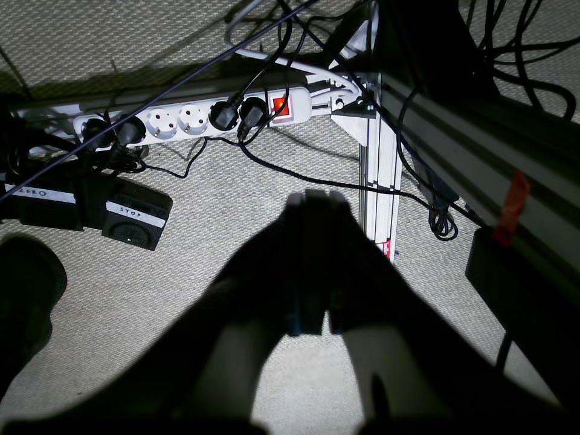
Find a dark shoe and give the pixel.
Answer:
(20, 296)

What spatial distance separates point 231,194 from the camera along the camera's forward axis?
0.54 meters

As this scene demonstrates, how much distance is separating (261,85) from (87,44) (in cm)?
24.6

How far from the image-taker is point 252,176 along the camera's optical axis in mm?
521

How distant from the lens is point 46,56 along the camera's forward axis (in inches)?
18.07

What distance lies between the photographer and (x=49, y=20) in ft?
1.43

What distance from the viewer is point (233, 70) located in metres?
0.42

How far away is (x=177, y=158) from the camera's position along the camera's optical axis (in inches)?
19.89

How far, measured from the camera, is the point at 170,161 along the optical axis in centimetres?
50.7

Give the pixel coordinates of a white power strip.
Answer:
(189, 117)

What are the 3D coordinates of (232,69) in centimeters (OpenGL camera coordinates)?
(-7.1, 18.8, -42.4)

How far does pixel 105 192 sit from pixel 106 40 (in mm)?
200

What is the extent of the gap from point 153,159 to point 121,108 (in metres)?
0.09

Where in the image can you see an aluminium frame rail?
(380, 182)

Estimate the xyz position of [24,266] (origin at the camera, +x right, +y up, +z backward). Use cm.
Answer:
(-47.6, -8.8, -61.6)

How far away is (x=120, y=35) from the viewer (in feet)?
1.44
